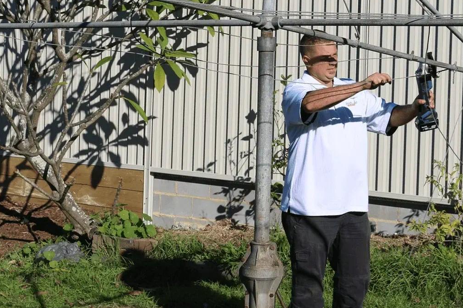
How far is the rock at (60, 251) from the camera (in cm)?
597.7
